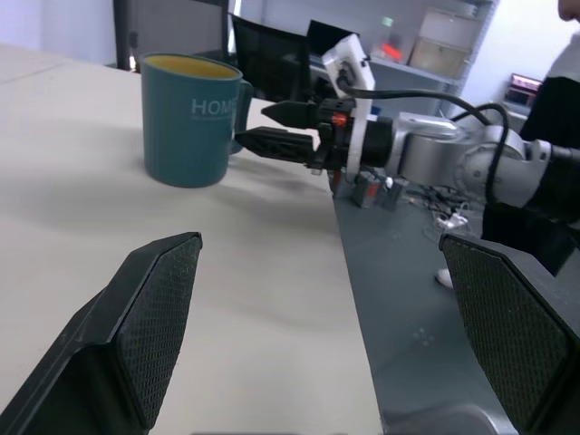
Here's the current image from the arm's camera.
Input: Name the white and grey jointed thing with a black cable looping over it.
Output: It is a robot arm with a gripper on its end.
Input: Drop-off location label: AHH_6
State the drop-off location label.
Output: The drop-off location label is AHH_6.
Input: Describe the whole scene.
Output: A teal mug with a yellowish interior stands on a pale tabletop, with a robot arm's dark gripper at its handle. Two black gripper fingers show at the lower corners of the view. Behind the table are dark screens, shelves and a grey floor with some cables on it.
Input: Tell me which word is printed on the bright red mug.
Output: The mug is teal rather than bright red, and the word that can be read on it is "HOME".
Input: Camera-to-mug located at column 186, row 117 range? Use a full sentence.
Output: The z-distance from the camera to the mug located at column 186, row 117 is 28.1 centimeters.
